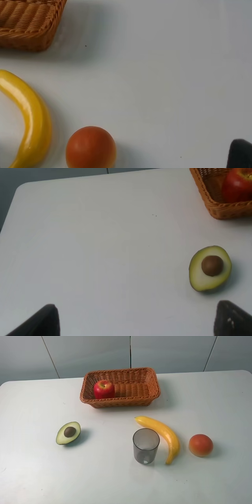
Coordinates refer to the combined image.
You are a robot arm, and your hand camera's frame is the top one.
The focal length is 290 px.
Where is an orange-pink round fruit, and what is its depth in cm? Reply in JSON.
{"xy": [90, 152], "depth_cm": 33.3}
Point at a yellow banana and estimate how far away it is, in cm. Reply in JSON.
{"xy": [29, 121], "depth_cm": 39.0}
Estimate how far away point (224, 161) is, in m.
0.378
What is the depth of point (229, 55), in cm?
51.0
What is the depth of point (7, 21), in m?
0.574
